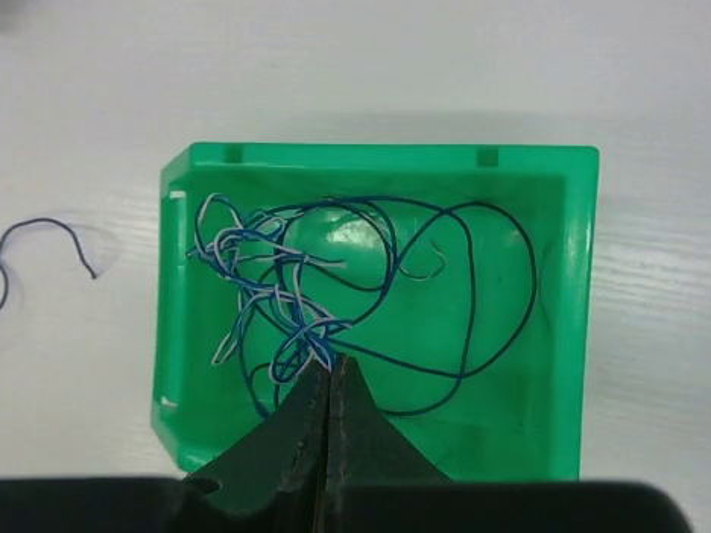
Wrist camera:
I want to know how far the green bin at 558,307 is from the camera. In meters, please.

About 0.196 m from the camera.

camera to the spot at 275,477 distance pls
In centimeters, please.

It's roughly 7.6 cm from the lens.

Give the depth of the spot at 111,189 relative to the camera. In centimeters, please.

Roughly 31.4 cm from the viewpoint.

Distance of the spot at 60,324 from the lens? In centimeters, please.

It's 31.8 cm away.

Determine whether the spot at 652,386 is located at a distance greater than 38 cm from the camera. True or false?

false

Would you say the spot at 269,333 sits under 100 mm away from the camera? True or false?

false

